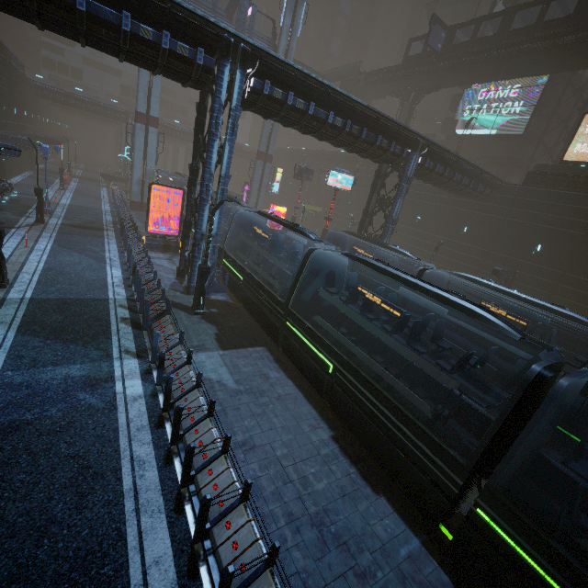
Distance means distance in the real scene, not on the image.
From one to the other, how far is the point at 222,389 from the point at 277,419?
2171mm

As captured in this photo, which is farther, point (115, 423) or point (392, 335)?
point (392, 335)

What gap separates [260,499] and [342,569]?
2.14m

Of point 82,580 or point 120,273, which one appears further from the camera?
point 120,273

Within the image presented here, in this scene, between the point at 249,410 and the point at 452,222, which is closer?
the point at 249,410

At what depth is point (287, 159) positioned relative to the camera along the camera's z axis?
5834 cm

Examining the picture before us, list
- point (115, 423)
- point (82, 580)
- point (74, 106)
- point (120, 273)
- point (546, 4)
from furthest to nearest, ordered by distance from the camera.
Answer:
point (74, 106)
point (546, 4)
point (120, 273)
point (115, 423)
point (82, 580)

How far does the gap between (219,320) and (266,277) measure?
124 inches

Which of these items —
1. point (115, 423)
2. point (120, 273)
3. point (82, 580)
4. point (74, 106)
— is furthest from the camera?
point (74, 106)

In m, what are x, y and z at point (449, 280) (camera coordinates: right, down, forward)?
(16.69, -1.43, 31.50)

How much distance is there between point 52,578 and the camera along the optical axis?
4871 millimetres

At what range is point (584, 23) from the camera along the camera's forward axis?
2344 cm

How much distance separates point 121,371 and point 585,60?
41770mm

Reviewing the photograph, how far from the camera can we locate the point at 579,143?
30984 millimetres

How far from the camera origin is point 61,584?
15.8 ft

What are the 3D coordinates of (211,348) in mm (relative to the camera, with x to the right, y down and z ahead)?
(-3393, 2256, 12133)

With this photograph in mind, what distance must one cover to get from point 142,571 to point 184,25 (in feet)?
54.6

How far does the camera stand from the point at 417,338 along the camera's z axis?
844 centimetres

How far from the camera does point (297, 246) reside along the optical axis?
15.2 metres

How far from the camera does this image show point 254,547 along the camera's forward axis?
538 centimetres

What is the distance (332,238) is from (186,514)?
60.5 ft

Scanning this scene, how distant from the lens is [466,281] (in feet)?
98.1

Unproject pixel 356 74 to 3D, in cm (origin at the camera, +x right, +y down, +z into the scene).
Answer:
(876, -3095, 4153)
